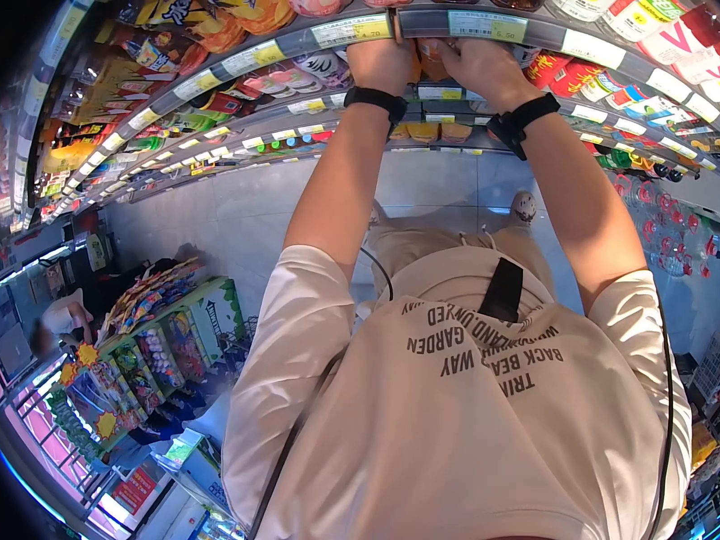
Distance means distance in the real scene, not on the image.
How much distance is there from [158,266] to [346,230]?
67.31 inches

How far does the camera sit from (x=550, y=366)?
197 mm

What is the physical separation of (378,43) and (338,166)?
0.17 metres

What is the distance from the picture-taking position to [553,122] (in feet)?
0.64

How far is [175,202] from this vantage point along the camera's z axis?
65.30 inches

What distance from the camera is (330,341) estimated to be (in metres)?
0.24

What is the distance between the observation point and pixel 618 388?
0.13 m

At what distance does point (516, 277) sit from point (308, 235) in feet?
0.89

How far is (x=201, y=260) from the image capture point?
5.837 ft

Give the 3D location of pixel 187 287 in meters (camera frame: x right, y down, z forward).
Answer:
(-1.136, 0.108, 1.556)

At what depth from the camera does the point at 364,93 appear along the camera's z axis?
0.28 metres

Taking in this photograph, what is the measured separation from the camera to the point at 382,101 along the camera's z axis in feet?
0.94

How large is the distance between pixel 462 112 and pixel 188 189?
1752mm

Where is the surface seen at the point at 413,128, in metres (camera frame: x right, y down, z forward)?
(0.180, -0.510, 0.885)

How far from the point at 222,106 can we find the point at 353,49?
34.6cm

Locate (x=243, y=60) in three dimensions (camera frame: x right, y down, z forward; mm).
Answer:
(-156, -266, 254)

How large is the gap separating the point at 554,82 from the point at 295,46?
44.1 cm

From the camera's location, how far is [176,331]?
1.31m
